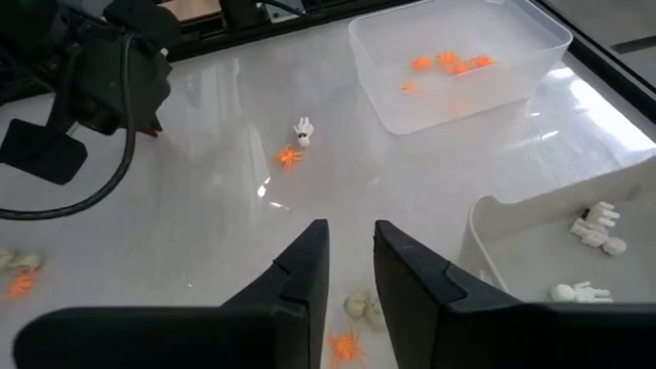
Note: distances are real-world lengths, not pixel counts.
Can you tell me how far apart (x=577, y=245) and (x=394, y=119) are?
18.7 cm

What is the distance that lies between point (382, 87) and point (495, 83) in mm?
108

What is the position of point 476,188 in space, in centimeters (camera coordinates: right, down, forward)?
(13.5, 0.5, 30.0)

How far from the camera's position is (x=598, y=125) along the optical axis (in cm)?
32.4

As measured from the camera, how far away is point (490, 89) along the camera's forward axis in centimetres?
32.5

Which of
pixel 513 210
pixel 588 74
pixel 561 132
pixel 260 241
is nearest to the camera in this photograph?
pixel 513 210

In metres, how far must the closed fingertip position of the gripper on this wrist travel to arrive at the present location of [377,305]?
0.153

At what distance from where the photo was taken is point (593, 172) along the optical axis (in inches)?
11.61

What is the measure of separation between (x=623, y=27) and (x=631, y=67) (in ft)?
6.123

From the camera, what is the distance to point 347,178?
321mm

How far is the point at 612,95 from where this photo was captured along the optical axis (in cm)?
34.2

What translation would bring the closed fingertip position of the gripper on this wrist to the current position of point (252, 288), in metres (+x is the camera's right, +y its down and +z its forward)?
(-0.025, 0.002, -0.045)

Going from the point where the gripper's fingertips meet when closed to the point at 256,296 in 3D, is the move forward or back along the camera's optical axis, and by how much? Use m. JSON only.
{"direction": "back", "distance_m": 0.049}

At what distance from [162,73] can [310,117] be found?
156 millimetres

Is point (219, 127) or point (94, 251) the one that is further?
point (219, 127)

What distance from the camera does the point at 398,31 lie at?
0.383 m

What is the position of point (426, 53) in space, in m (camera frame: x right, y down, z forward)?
(0.124, -0.159, 0.410)

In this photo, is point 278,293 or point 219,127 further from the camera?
point 219,127

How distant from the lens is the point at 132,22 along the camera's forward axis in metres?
0.257

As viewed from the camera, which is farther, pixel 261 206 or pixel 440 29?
pixel 440 29

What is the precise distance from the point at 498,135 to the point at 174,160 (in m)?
0.338

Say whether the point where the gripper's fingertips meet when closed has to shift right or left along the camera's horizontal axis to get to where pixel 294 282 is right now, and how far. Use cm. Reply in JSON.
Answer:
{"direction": "left", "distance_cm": 1.7}

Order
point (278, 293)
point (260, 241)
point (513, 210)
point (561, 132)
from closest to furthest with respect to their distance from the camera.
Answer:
point (278, 293), point (513, 210), point (260, 241), point (561, 132)

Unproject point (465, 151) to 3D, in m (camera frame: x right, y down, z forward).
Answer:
(0.136, -0.030, 0.324)

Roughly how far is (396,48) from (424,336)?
0.394 m

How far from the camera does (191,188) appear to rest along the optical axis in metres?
0.337

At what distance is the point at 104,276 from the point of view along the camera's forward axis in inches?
11.46
